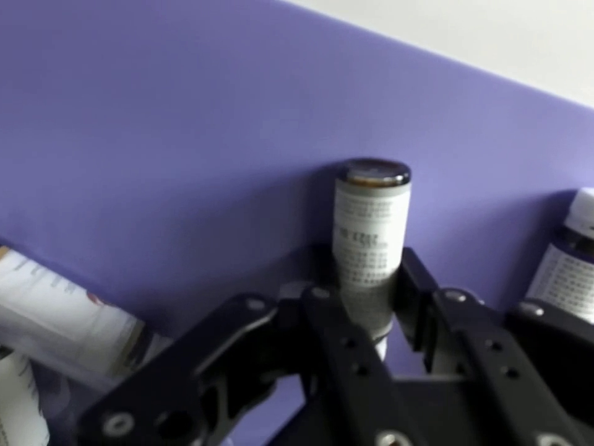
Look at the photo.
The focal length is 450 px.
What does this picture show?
It shows a close view of a black gripper at a small labelled bottle, with more containers nearby on a purple surface.
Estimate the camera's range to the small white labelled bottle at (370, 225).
14.6cm
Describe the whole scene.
A black gripper reaches in from the bottom of the view around a small bottle with a white printed label, over a purple surface. Other labelled containers are partly visible at the left and right edges. A pale area fills the upper right corner.
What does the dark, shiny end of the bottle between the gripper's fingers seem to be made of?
It looks like dark brown glass or plastic.
